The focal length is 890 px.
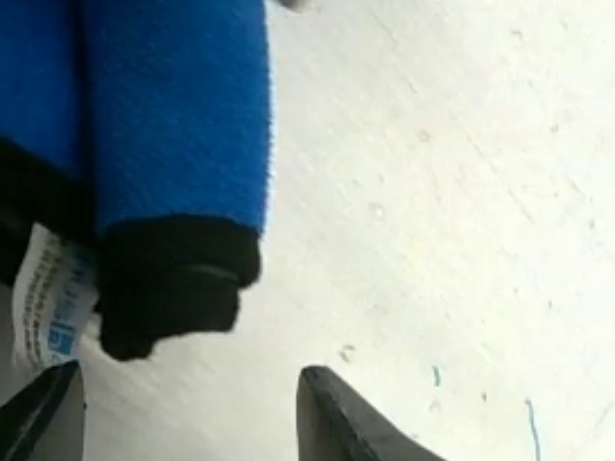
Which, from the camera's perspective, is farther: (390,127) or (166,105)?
(390,127)

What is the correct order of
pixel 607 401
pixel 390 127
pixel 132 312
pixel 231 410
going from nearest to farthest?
pixel 132 312
pixel 231 410
pixel 390 127
pixel 607 401

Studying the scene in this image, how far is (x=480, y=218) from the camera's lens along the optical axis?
0.247 m

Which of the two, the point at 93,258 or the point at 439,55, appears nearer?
the point at 93,258

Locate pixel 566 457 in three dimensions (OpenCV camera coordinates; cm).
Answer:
(7.5, 6.7, 26.7)

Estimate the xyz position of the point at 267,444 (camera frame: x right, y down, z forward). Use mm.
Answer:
(-9, 49, 201)

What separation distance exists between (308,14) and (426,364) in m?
0.092

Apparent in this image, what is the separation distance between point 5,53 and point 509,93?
15.5 cm

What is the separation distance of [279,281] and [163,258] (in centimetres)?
6.1

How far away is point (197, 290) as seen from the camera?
0.495ft

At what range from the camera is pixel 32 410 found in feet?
0.382

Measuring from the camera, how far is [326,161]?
8.44 inches

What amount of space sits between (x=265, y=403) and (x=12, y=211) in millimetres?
80

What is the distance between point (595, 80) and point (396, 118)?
8.3 cm

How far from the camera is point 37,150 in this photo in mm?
144

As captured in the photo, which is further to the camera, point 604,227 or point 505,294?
point 604,227

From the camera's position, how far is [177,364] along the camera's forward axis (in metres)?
0.187

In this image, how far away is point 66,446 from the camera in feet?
0.413

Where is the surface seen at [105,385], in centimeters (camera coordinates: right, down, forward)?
(-4.1, 3.1, 17.6)

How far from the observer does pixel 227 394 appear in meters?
0.195

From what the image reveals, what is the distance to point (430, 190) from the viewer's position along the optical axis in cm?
23.6

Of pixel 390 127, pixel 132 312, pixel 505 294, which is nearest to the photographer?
pixel 132 312
